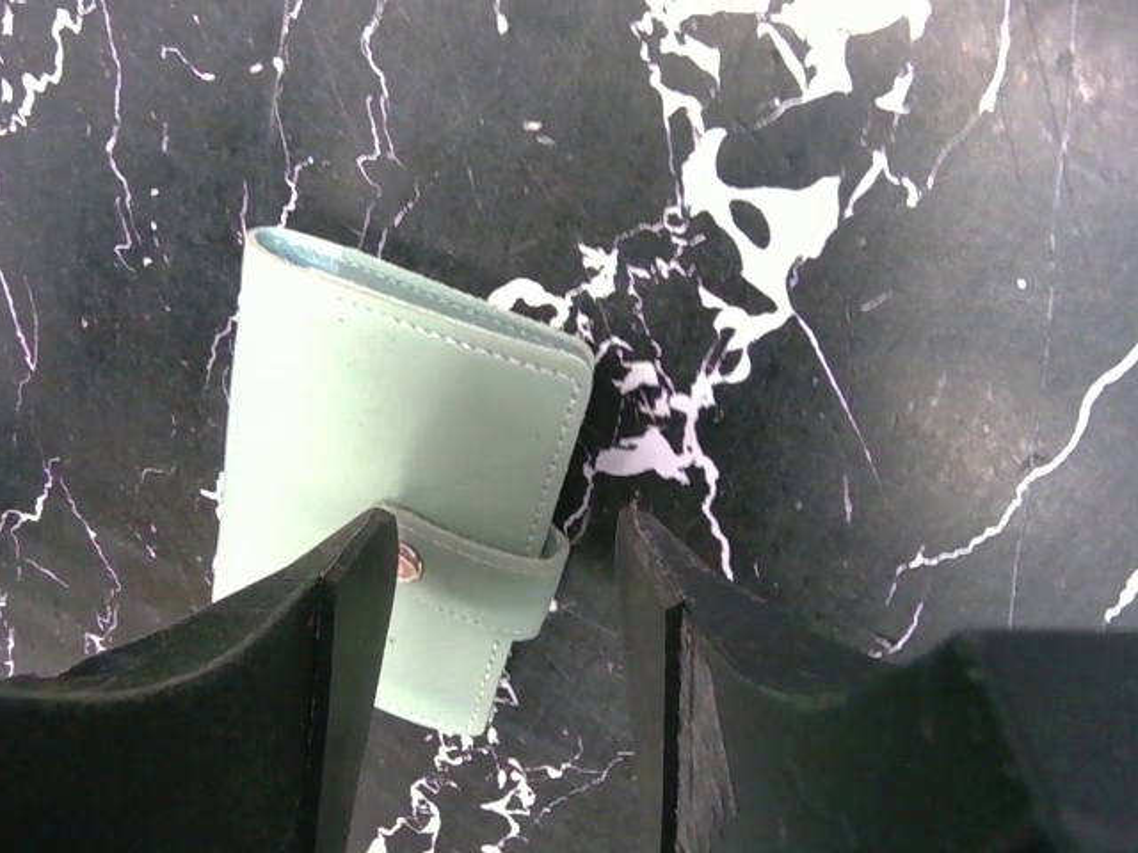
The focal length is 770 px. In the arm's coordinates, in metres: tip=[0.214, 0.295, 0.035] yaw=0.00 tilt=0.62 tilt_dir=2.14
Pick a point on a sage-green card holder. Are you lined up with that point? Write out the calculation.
Sage-green card holder: pixel (406, 390)
Where the gripper would land if lowered vertically: (509, 516)
Gap right in the picture ≈ -0.019 m
Gap up in the picture ≈ 0.025 m
Picture right, in the arm's axes = (cos(yaw), sin(yaw)) = (cos(0.00), sin(0.00)) = (1.000, 0.000)
Picture up, in the arm's axes = (-sin(yaw), cos(yaw)) = (0.000, 1.000)
Move = gap right · picture right + gap up · picture up = -0.019 · (1.000, 0.000) + 0.025 · (0.000, 1.000) = (-0.019, 0.025) m
New position = tip + move = (0.214, 0.295) + (-0.019, 0.025) = (0.195, 0.320) m
Distance to move = √((-0.019)² + 0.025²) = 0.031 m
Lined up (within 0.02 m)? 0.031 ≥ 0.02, so no
